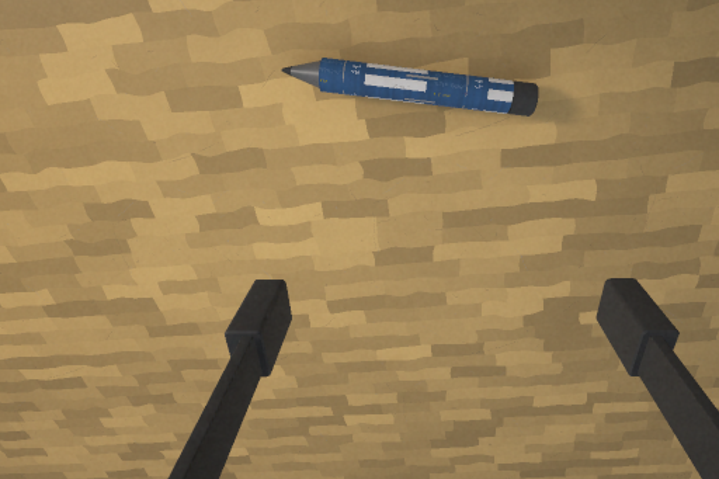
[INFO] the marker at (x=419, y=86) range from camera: 20.0 cm
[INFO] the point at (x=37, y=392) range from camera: 33.7 cm
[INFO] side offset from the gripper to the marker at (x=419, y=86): Left 0.8 cm
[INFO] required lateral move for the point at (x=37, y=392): Left
